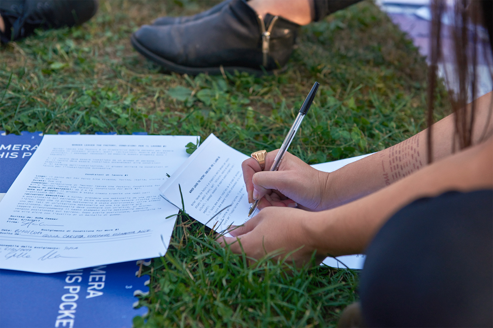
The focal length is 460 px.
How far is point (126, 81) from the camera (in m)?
0.668
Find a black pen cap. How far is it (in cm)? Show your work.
Pixel: (309, 99)
Opposite edges: (302, 114), (318, 82)
Apparent size = sqrt((318 - 302)^2 + (114 - 82)^2) = 36 px
Actual size: about 3.5 cm
Distance = focal length * actual size / apparent size = 460 * 3.5 / 36 = 44.7 cm
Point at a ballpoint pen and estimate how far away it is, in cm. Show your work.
Pixel: (290, 135)
Opposite edges: (249, 215), (318, 82)
Apparent size = sqrt((318 - 249)^2 + (215 - 82)^2) = 150 px
Actual size: about 14.7 cm
Distance = focal length * actual size / apparent size = 460 * 14.7 / 150 = 45.1 cm
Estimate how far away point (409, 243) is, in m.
0.306
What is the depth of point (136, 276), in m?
0.401
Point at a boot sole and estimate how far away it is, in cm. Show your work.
Pixel: (192, 69)
Opposite edges: (132, 44), (278, 71)
Apparent size = sqrt((278 - 132)^2 + (71 - 44)^2) = 148 px
Actual size: about 22.3 cm
Distance = focal length * actual size / apparent size = 460 * 22.3 / 148 = 69.3 cm
